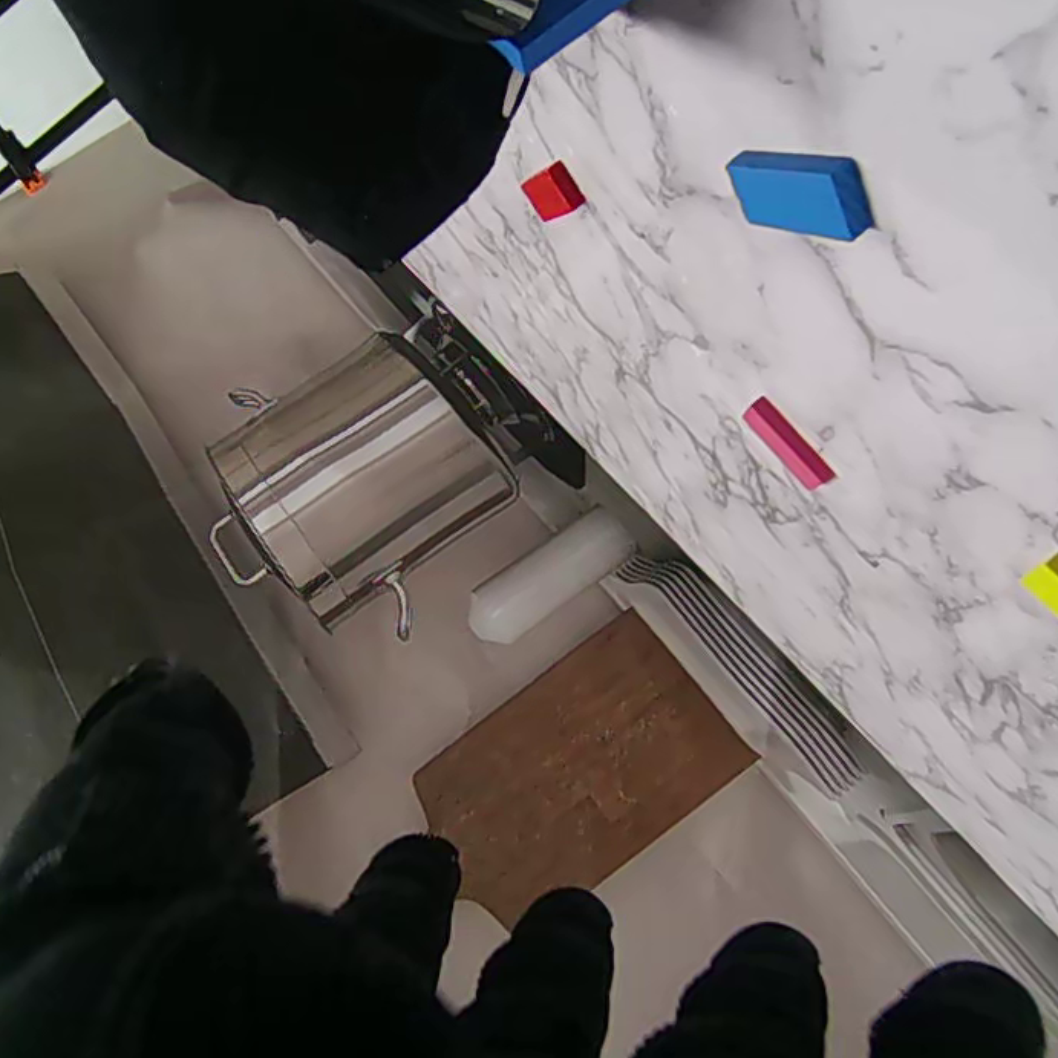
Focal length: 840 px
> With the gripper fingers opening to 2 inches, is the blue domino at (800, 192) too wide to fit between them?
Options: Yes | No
No
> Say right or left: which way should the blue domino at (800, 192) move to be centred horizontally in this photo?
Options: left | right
left
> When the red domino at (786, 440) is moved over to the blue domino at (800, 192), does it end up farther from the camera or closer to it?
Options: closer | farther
closer
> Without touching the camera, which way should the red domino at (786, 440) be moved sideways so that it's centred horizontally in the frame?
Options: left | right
left
